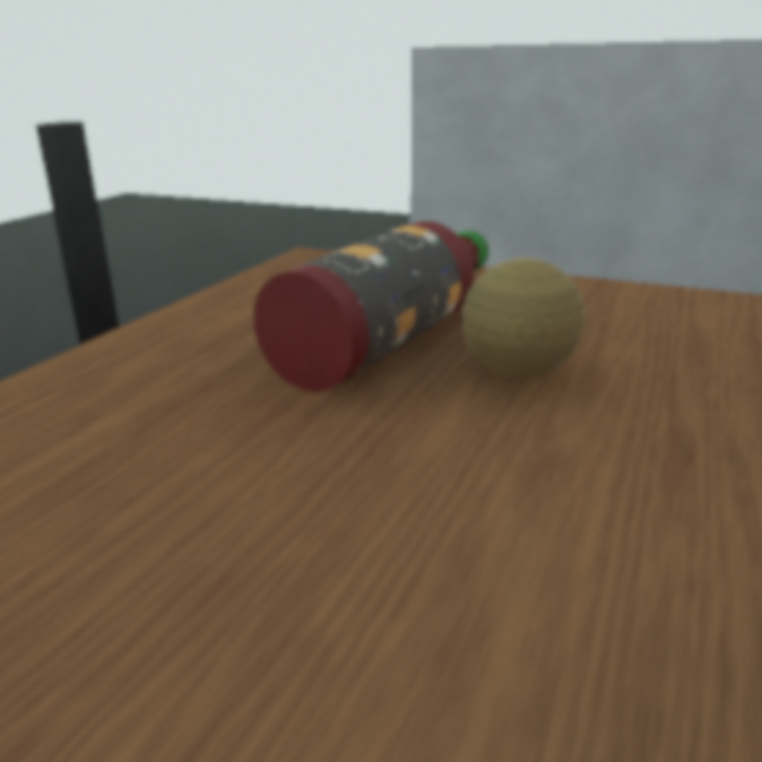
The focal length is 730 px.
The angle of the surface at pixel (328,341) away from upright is 0 degrees.
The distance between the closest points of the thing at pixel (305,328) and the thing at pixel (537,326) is 24 mm.
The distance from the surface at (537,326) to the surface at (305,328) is 115 mm.
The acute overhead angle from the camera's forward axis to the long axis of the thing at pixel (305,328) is 32 degrees.
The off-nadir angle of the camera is 66 degrees.
